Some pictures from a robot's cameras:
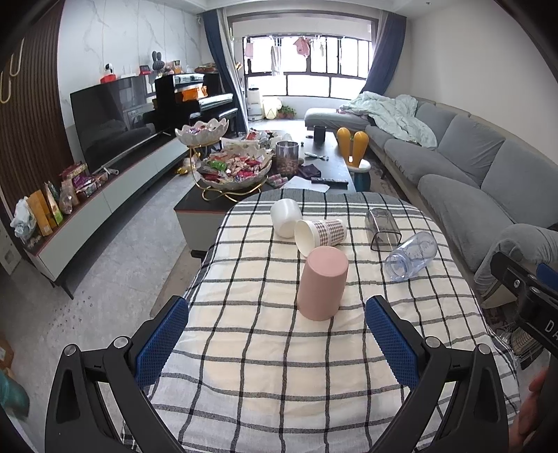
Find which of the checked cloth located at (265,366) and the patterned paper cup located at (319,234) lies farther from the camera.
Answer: the patterned paper cup
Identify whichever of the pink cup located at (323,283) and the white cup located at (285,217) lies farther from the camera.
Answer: the white cup
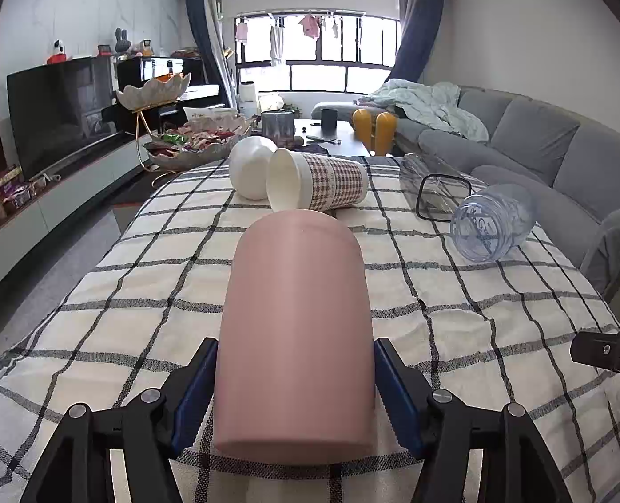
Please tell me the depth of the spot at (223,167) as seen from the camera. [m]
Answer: approx. 0.43 m
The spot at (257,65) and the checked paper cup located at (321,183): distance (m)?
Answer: approx. 4.83 m
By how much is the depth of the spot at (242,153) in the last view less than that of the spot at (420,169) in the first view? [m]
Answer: 0.81 m
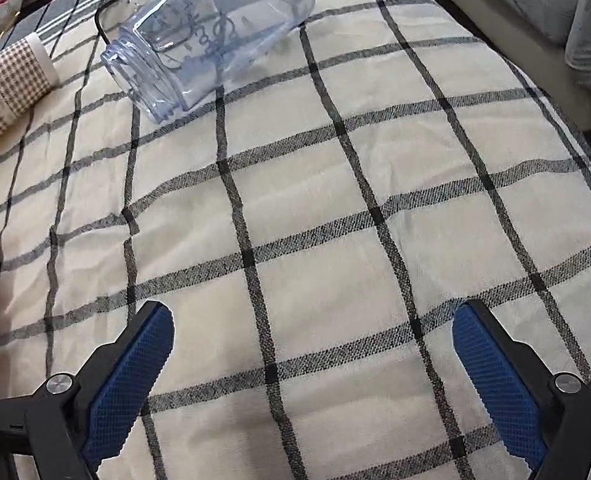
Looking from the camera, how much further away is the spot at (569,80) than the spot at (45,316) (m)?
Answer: approx. 0.29 m
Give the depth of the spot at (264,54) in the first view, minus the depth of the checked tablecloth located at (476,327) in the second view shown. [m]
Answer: 3.06 m
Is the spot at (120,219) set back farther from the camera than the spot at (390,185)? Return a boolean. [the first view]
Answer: false
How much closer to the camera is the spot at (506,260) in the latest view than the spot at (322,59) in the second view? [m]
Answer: 3.70 m
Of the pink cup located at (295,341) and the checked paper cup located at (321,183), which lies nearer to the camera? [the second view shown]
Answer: the pink cup
